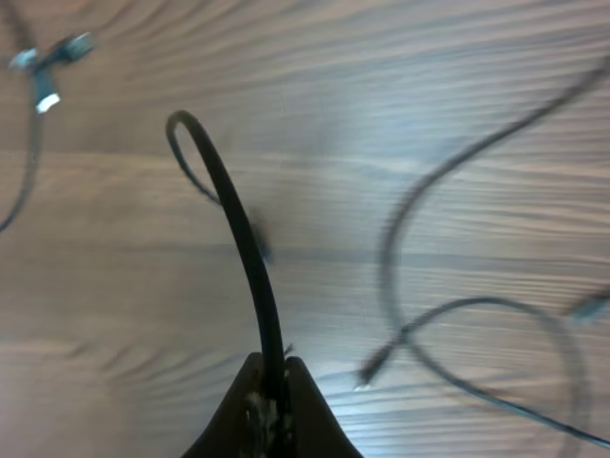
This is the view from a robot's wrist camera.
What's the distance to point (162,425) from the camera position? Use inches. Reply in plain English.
Roughly 13.6 in from the viewpoint.
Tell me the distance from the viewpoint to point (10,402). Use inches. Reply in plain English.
It's roughly 13.7 in from the lens.
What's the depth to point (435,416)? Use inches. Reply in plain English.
13.3 in from the camera.
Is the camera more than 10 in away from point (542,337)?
Yes
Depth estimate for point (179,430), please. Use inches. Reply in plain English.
Roughly 13.6 in from the viewpoint.
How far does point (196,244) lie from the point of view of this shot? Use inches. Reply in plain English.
Close to 13.0 in.
